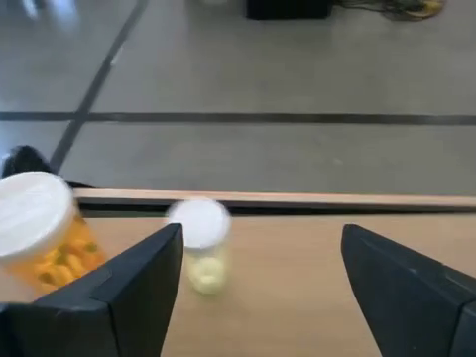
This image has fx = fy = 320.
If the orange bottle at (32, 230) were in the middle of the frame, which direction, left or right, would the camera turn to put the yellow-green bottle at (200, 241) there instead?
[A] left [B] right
[B]
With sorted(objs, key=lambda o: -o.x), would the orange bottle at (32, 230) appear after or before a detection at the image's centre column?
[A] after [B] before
[A]
